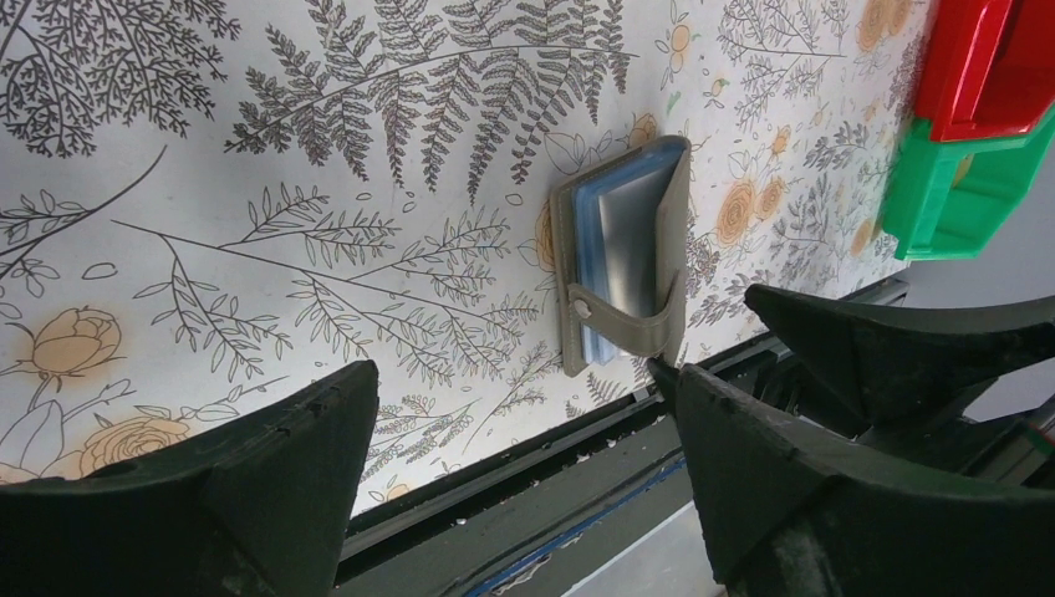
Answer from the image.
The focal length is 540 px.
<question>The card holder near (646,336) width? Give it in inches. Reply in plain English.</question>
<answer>In reality, the card holder near (646,336) is 2.2 in wide.</answer>
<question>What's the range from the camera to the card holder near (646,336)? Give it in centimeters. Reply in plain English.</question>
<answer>The range from the camera to the card holder near (646,336) is 21.7 cm.</answer>
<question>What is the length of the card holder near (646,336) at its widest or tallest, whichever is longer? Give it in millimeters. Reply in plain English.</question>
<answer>Judging from the image, the card holder near (646,336) is about 86 mm long.</answer>
